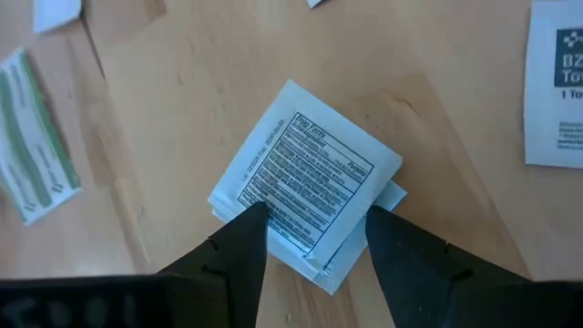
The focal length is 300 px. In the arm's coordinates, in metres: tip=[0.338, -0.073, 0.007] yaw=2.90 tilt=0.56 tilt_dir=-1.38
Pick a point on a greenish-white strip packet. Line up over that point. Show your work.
Greenish-white strip packet: at (41, 183)
Spot straight below the gripper: (321, 217)
Gap right in the image ≈ -0.145 m
Gap up in the image ≈ 0.017 m
Image right, in the arm's axes = (cos(yaw), sin(yaw)) = (cos(2.90), sin(2.90)) = (-0.971, 0.239)
Image up, in the arm's axes = (-sin(yaw), cos(yaw)) = (-0.239, -0.971)
Move = gap right × image right + gap up × image up = -0.145 × (-0.971, 0.239) + 0.017 × (-0.239, -0.971) = (0.137, -0.051) m
New position = tip + move = (0.338, -0.073) + (0.137, -0.051) = (0.475, -0.124) m
Length of the move = √(0.137² + (-0.051)²) = 0.146 m
Lined up to begin with (within 0.02 m)? 0.146 ≥ 0.02, so no
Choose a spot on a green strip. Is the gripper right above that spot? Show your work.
Green strip: at (13, 128)
Spot straight below the gripper: (321, 217)
Gap right in the image ≈ -0.166 m
Gap up in the image ≈ 0.046 m
Image right, in the arm's axes = (cos(yaw), sin(yaw)) = (cos(2.90), sin(2.90)) = (-0.971, 0.239)
Image up, in the arm's axes = (-sin(yaw), cos(yaw)) = (-0.239, -0.971)
Move = gap right × image right + gap up × image up = -0.166 × (-0.971, 0.239) + 0.046 × (-0.239, -0.971) = (0.150, -0.084) m
New position = tip + move = (0.338, -0.073) + (0.150, -0.084) = (0.488, -0.157) m
Length of the move = √(0.150² + (-0.084)²) = 0.172 m
Lined up (within 0.02 m)? 0.172 ≥ 0.02, so no
